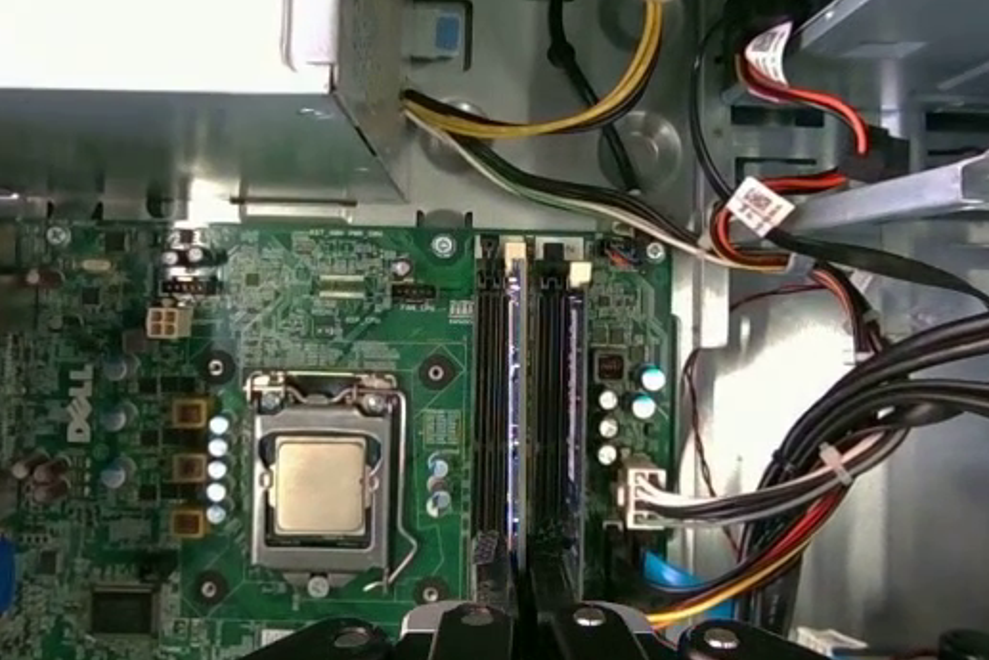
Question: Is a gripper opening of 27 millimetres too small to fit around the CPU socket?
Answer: Yes

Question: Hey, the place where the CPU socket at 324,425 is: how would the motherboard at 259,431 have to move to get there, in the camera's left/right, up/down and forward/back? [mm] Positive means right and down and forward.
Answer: +22, -2, +0

